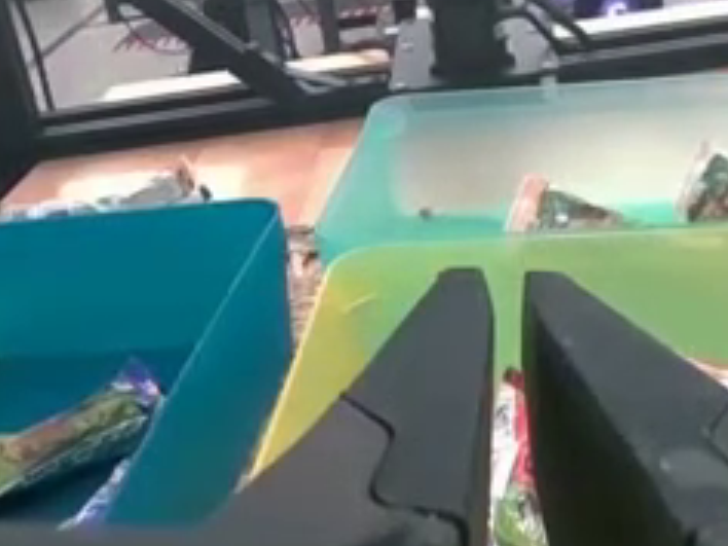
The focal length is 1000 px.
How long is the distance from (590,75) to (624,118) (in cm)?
22.5

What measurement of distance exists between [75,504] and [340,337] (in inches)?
4.65

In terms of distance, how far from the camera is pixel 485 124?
0.54 meters

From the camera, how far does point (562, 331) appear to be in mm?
87

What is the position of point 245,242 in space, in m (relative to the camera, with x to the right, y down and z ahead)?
(-0.052, -0.015, 0.446)

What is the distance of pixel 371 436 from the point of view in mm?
70

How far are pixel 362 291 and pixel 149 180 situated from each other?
377 mm

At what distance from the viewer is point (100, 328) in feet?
1.58

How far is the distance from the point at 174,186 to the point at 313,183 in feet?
0.29

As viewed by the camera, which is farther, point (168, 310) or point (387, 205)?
point (387, 205)

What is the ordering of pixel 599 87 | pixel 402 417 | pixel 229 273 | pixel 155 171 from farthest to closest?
pixel 155 171
pixel 599 87
pixel 229 273
pixel 402 417

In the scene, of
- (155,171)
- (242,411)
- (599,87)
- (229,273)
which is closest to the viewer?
(242,411)

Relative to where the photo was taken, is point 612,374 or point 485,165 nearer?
point 612,374

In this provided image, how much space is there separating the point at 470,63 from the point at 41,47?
1.122 ft

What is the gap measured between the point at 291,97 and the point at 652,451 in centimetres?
72.6

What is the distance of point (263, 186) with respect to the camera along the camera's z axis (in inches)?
26.22

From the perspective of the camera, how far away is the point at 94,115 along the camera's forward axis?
0.81 metres

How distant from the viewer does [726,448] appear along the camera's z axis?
0.07 meters

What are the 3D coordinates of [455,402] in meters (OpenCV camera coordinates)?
(0.007, 0.009, 0.075)

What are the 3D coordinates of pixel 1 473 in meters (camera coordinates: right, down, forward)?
(-0.130, 0.071, 0.377)

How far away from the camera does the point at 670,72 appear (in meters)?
0.72

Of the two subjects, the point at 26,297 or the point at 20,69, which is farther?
the point at 20,69

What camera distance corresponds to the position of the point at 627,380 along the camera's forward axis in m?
0.08
